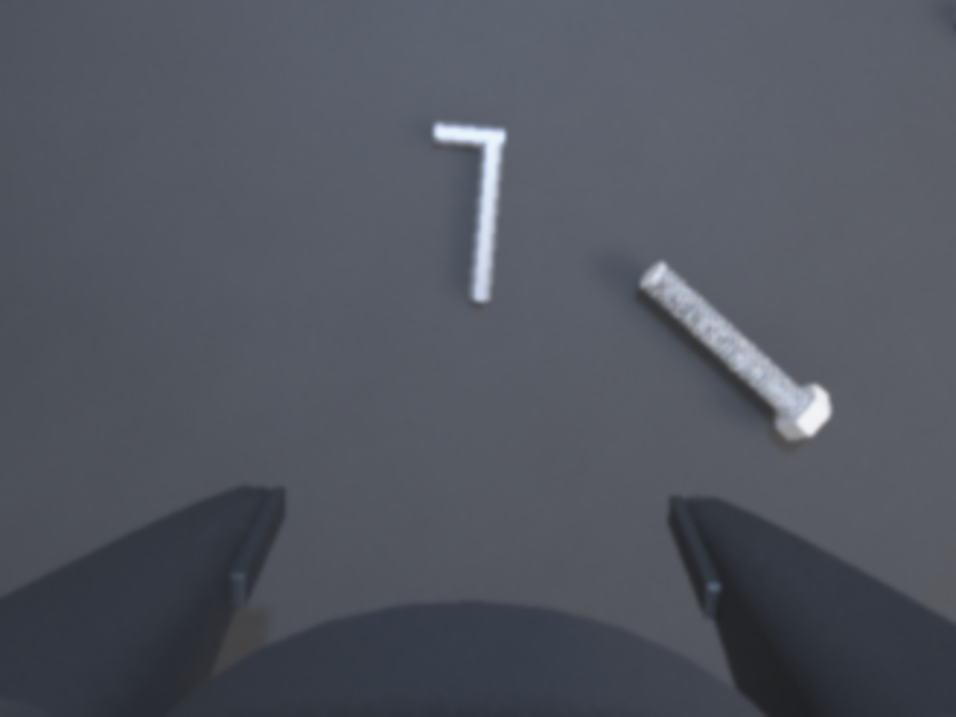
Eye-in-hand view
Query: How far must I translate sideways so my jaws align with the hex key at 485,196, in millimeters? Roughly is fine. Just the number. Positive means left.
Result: -1
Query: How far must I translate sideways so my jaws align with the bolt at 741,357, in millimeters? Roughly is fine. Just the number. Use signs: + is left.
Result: -63
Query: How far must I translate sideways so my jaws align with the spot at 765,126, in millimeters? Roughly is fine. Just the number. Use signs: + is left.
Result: -71
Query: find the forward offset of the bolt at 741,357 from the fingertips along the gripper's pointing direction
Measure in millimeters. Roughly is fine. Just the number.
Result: 72
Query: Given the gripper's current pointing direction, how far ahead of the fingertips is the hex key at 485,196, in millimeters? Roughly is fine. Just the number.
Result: 79
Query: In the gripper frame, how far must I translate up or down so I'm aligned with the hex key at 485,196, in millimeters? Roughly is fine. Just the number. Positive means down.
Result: -39
